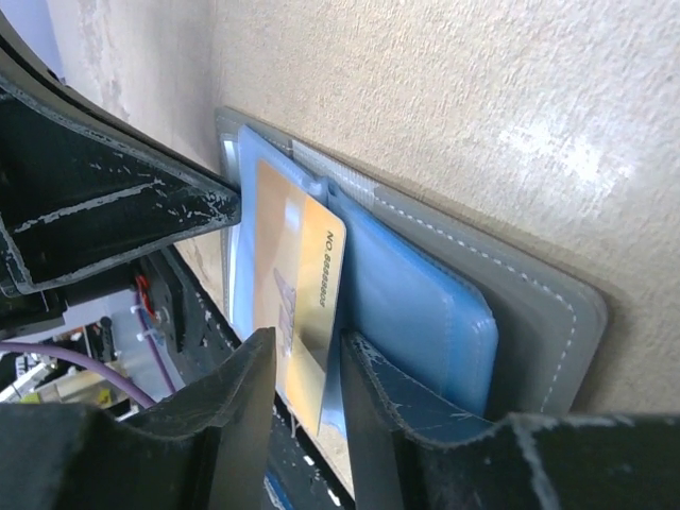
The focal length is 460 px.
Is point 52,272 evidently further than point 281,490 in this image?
No

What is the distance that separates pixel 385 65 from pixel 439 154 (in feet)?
0.08

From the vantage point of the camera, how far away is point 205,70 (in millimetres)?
188

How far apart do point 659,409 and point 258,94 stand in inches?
5.52

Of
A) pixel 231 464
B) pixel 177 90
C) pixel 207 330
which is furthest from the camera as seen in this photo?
pixel 207 330

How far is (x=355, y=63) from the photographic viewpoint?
0.12m

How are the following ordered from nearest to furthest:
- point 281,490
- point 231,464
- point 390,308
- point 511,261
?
point 231,464, point 511,261, point 390,308, point 281,490

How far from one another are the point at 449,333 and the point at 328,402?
0.07 metres

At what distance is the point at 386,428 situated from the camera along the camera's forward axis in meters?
0.07

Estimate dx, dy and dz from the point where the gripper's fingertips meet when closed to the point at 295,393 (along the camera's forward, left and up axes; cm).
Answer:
(1.9, 0.5, -2.2)

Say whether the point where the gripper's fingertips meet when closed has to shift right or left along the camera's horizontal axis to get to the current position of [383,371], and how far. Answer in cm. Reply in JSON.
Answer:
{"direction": "right", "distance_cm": 2.0}

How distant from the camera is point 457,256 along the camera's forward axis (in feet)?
0.34

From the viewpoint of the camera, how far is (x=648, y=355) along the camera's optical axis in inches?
3.14

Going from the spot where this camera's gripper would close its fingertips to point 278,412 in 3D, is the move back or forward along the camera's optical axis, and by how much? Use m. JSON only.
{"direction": "forward", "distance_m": 0.086}

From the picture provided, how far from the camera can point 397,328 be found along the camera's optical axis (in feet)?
0.39

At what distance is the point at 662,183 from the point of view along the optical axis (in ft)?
0.23

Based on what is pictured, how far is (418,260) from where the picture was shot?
109 mm

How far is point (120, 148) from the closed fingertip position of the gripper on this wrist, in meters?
0.09

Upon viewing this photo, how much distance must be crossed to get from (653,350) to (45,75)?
187mm

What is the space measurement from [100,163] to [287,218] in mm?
69

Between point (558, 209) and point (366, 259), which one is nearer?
point (558, 209)

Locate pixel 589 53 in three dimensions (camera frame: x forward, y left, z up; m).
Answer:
(0.074, -0.039, 0.031)

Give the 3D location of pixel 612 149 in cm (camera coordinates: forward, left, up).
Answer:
(7.5, -4.3, 1.7)

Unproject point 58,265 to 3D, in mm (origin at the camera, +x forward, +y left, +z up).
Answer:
(157, 100, -4)

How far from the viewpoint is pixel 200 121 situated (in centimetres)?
20.8

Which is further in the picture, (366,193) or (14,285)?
(14,285)

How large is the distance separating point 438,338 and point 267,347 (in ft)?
0.14
